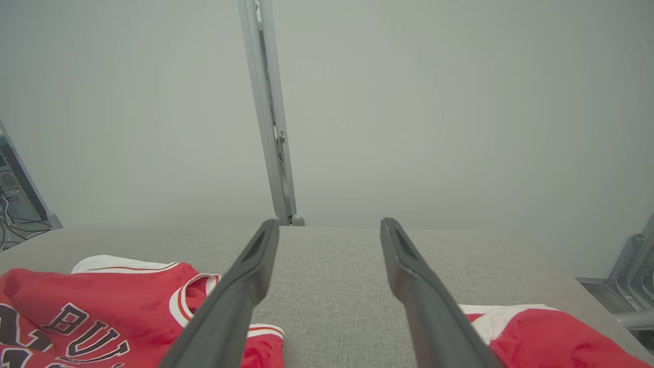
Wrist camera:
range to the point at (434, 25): 53.6 centimeters
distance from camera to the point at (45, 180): 91.1 centimeters
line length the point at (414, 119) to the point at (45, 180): 131.6 centimeters
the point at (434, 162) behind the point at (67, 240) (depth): 16.3 centimeters
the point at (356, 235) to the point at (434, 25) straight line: 49.0 centimeters
